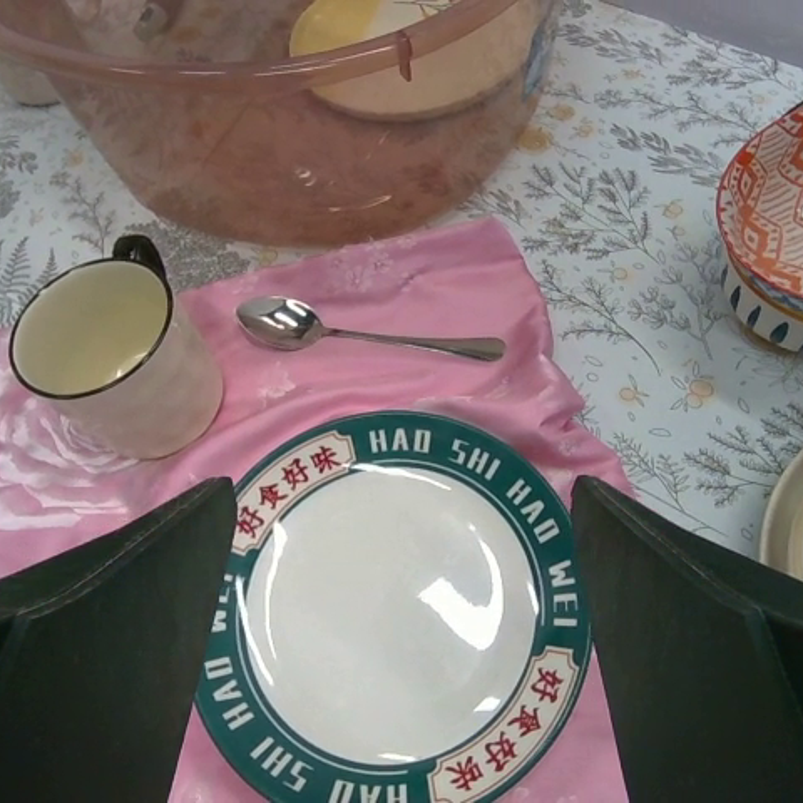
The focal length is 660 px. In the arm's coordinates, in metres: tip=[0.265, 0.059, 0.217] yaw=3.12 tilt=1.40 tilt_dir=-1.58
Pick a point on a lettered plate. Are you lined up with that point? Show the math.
Lettered plate: pixel (397, 656)
Spot straight below the gripper: (444, 652)
Offset right in the picture ≈ -0.023 m
Offset up in the picture ≈ -0.001 m
Picture right, in the arm's axes = (cos(yaw), sin(yaw)) = (cos(3.12), sin(3.12)) = (-1.000, 0.022)
Picture up, in the arm's axes = (-sin(yaw), cos(yaw)) = (-0.022, -1.000)
Move = offset right × picture right + offset up × picture up = -0.023 × (-1.000, 0.022) + (-0.001) × (-0.022, -1.000) = (0.023, 0.000) m
New position = tip + move = (0.265, 0.059) + (0.023, 0.000) = (0.288, 0.059) m
Distance to move = √(0.023² + 0.000²) = 0.023 m
Lined up (within 0.02 m)? 0.023 ≥ 0.02, so no
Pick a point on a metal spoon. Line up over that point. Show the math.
Metal spoon: pixel (278, 322)
Spot straight below the gripper: (444, 652)
Offset right in the picture ≈ -0.099 m
Offset up in the picture ≈ 0.198 m
Picture right, in the arm's axes = (cos(yaw), sin(yaw)) = (cos(3.12), sin(3.12)) = (-1.000, 0.022)
Picture up, in the arm's axes = (-sin(yaw), cos(yaw)) = (-0.022, -1.000)
Move = offset right × picture right + offset up × picture up = -0.099 × (-1.000, 0.022) + 0.198 × (-0.022, -1.000) = (0.095, -0.200) m
New position = tip + move = (0.265, 0.059) + (0.095, -0.200) = (0.360, -0.141) m
Distance to move = √(0.095² + (-0.200)²) = 0.221 m
Lined up already (within 0.02 m)? 0.221 ≥ 0.02, so no
